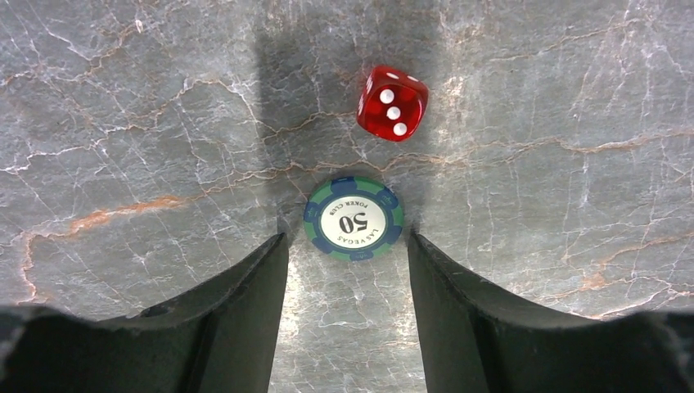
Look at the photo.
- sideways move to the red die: right by 1.4 cm
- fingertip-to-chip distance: 1.6 cm
